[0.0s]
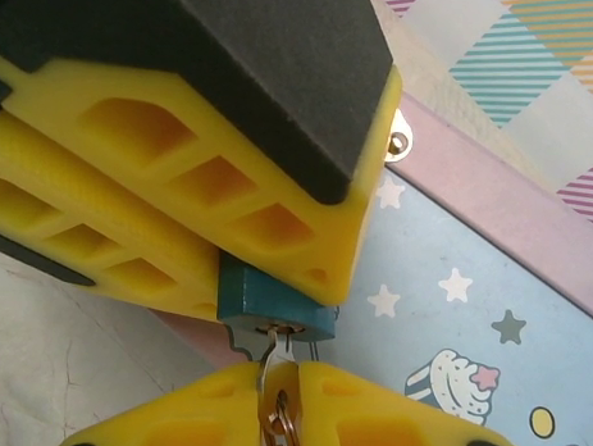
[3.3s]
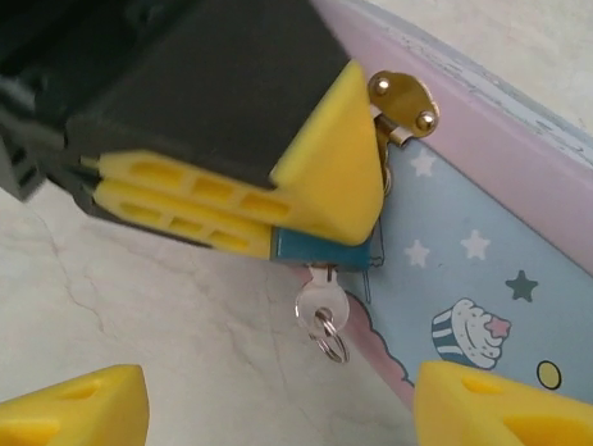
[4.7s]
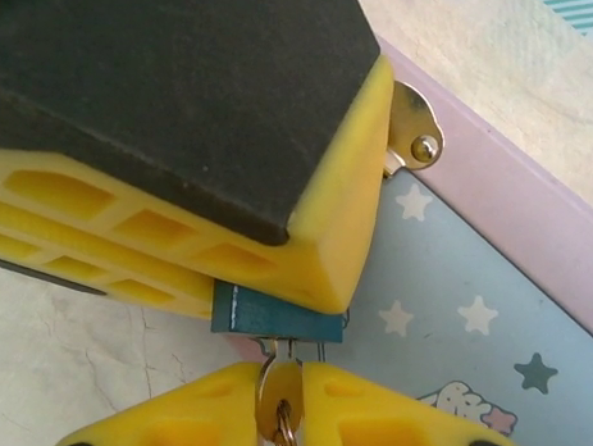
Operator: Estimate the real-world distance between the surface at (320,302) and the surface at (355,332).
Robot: A string stretched from the surface at (320,302) to the surface at (355,332) would measure 1.2 inches.
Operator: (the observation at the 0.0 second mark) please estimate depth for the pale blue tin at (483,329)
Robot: The camera depth at the pale blue tin at (483,329) is 4.1 inches.
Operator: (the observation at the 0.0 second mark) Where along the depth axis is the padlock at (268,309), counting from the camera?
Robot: The padlock at (268,309) sits 3.1 inches from the camera.
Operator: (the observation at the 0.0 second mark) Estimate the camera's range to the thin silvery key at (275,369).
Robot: The camera sees the thin silvery key at (275,369) at a depth of 3.3 inches.
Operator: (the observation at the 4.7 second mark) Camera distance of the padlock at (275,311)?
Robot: Seen from the camera, the padlock at (275,311) lies at a depth of 3.1 inches.
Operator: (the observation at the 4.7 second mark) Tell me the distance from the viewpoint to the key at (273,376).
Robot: The distance from the camera to the key at (273,376) is 3.3 inches.
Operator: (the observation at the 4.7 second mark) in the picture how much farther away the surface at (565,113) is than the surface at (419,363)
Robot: The difference in camera distance, the surface at (565,113) minus the surface at (419,363), is 11.0 inches.
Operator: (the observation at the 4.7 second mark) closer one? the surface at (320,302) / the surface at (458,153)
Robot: Between the surface at (320,302) and the surface at (458,153), the one closer to the camera is the surface at (320,302).
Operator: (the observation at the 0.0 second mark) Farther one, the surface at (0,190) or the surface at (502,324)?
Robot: In terms of distance to the camera, between the surface at (0,190) and the surface at (502,324) the larger belongs to the surface at (502,324).
